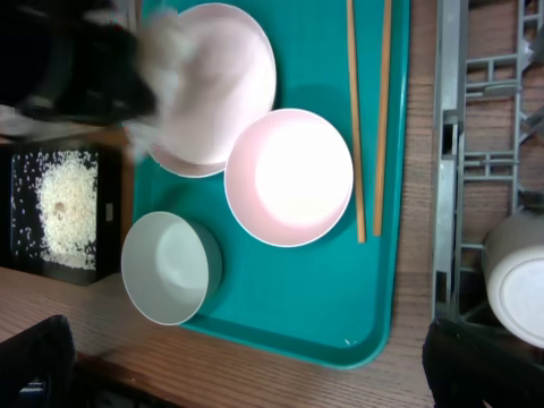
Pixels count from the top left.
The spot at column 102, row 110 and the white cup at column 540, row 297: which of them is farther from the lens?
spot at column 102, row 110
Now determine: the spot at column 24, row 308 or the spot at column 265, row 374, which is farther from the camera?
spot at column 24, row 308
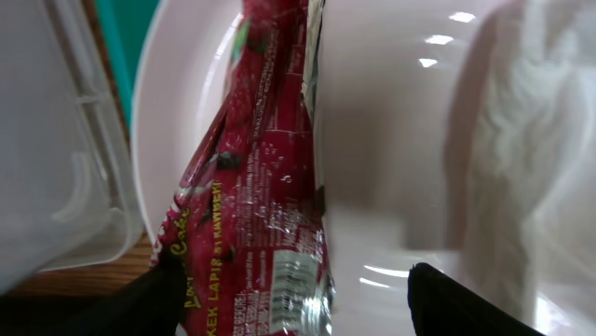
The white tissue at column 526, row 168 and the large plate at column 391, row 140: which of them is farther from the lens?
large plate
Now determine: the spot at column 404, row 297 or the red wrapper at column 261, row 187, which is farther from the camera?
spot at column 404, row 297
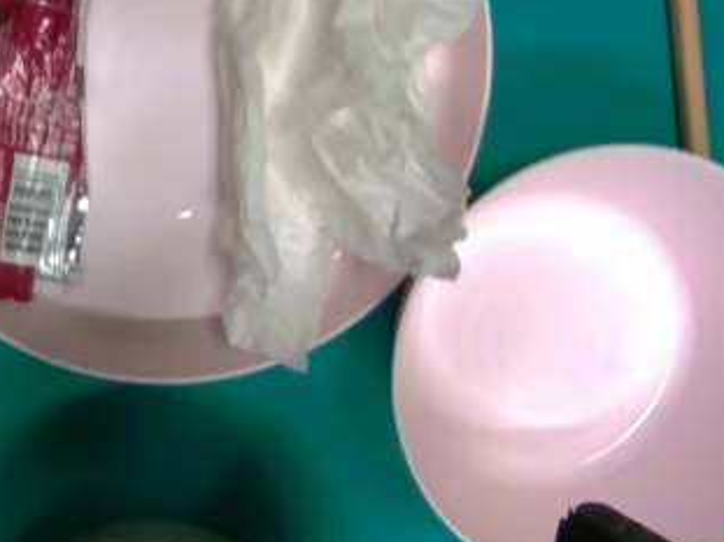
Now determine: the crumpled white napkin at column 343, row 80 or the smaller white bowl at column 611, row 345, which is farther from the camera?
smaller white bowl
